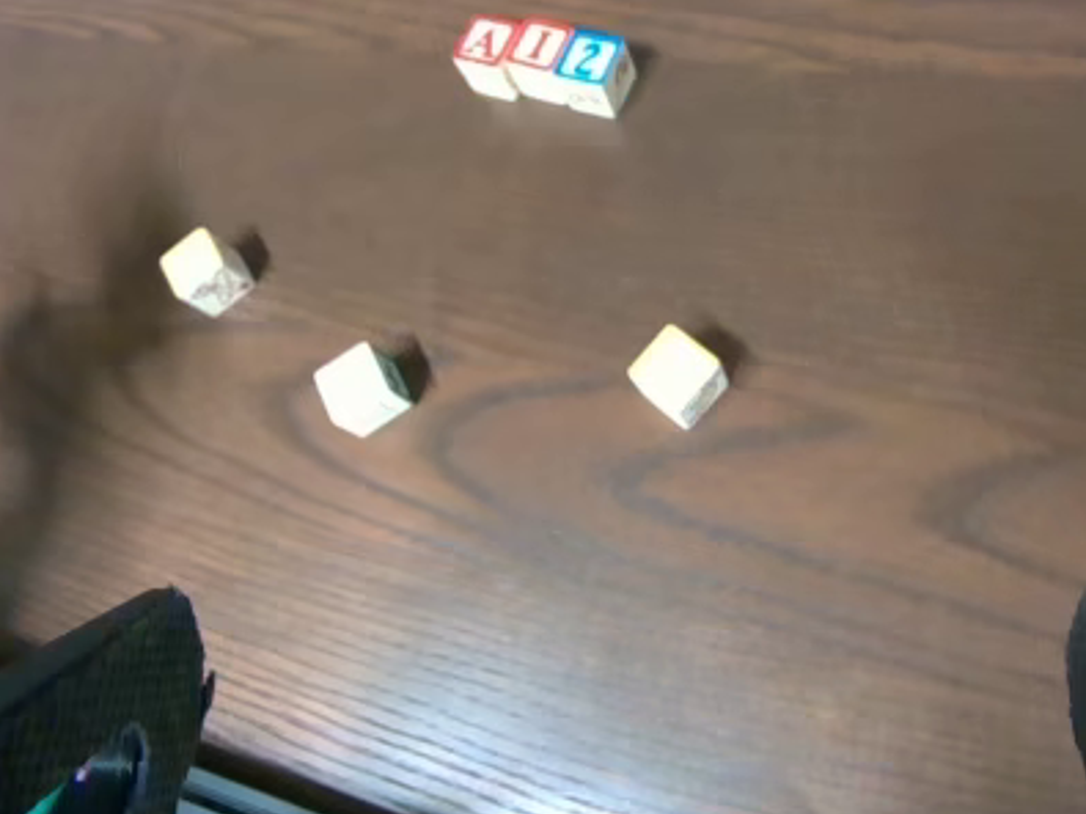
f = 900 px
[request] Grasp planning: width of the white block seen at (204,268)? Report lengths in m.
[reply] 0.041
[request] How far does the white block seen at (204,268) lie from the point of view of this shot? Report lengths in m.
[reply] 0.470
